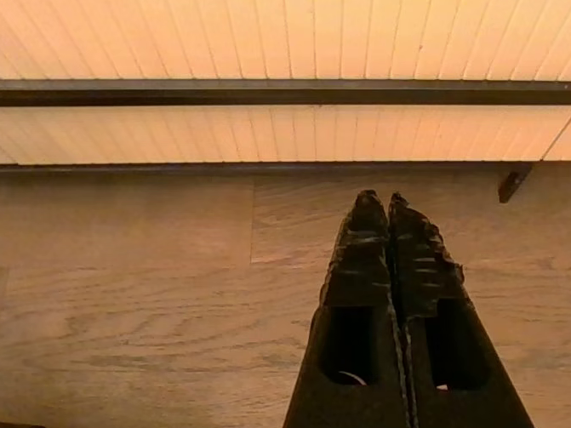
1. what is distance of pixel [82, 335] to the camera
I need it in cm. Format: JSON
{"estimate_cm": 68.2}
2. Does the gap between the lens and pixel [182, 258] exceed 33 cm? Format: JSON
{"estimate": true}
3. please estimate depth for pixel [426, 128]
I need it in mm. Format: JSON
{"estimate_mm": 546}
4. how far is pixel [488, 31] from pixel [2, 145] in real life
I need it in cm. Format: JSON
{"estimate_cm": 48.3}
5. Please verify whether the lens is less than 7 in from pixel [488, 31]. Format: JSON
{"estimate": false}
